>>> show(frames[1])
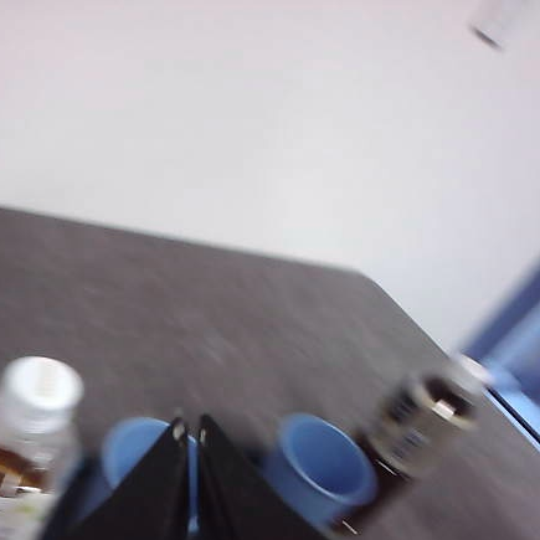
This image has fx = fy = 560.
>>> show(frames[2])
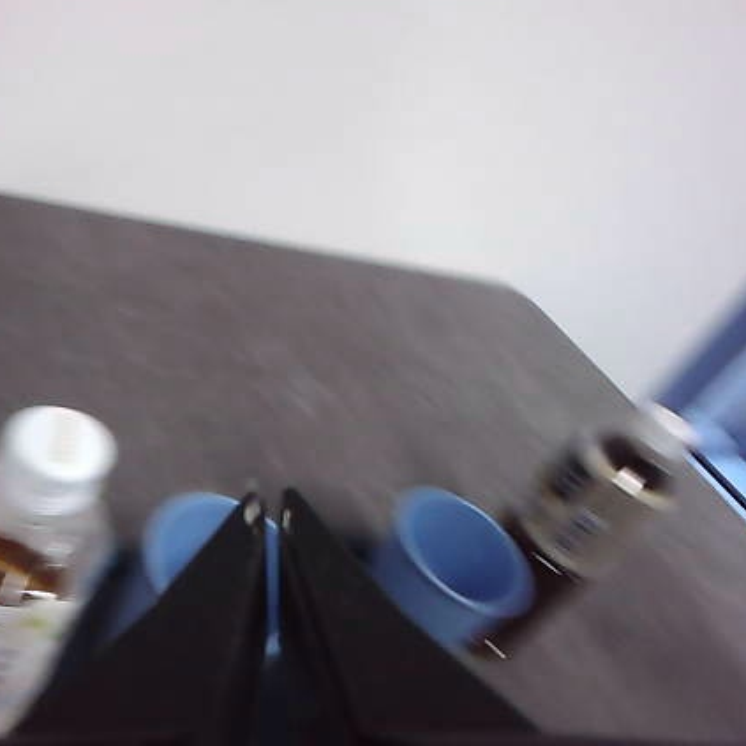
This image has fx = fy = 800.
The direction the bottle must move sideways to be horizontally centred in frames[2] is left.
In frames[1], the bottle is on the right.
